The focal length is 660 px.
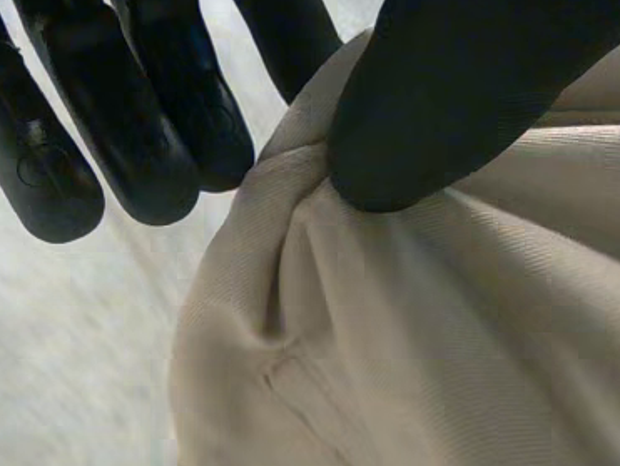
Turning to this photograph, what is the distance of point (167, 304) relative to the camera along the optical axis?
63.9cm

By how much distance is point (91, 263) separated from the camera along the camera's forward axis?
0.641 metres

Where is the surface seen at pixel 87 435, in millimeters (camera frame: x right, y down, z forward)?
(-199, 181, 568)

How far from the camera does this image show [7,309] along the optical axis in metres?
0.601

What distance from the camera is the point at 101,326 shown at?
615 mm

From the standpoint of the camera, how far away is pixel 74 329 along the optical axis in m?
0.608

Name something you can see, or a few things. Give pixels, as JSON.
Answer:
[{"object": "beige shorts", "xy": [498, 411]}]

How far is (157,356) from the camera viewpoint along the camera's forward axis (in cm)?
61.3

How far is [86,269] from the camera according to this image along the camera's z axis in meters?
0.637

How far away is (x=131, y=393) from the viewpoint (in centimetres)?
59.2

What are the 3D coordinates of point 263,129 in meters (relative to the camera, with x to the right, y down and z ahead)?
(-0.057, -0.122, 0.773)
